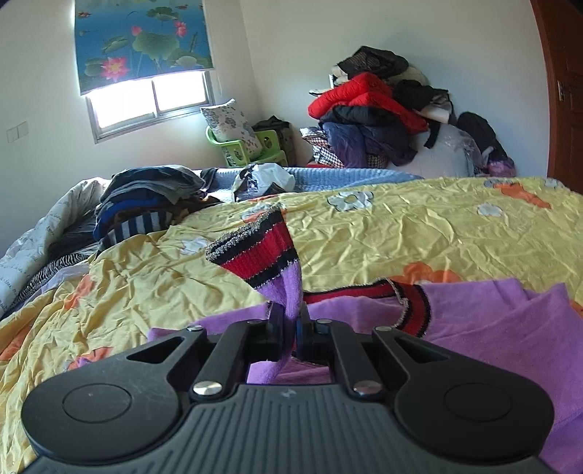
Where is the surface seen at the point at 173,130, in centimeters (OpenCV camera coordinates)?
(-93.3, -91.7, 194.9)

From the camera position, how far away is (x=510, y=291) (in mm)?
225

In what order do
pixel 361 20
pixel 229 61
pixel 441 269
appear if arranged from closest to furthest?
pixel 441 269 < pixel 361 20 < pixel 229 61

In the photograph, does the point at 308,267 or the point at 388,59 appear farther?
the point at 388,59

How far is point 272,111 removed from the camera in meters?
2.524

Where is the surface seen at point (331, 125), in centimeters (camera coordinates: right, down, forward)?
(24.3, -64.6, 139.8)

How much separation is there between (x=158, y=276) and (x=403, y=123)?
1.422 m

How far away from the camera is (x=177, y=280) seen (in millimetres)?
383

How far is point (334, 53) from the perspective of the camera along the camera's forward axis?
6.031 feet

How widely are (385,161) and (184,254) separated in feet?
4.123

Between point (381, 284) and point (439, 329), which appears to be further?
point (381, 284)

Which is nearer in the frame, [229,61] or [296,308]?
[296,308]

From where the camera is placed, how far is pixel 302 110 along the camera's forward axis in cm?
230.8

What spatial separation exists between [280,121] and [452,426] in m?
2.680

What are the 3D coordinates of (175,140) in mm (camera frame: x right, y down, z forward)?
(-916, -840, 1986)

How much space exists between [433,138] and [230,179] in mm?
1179

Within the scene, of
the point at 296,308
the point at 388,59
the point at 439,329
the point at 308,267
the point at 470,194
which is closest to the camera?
the point at 296,308

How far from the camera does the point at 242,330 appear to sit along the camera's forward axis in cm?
9.3

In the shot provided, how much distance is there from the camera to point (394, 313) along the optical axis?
0.255 m

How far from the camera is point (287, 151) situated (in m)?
2.388

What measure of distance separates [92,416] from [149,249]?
51.6 cm

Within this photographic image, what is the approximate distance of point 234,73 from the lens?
2.254 meters

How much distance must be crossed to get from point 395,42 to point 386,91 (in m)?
0.746
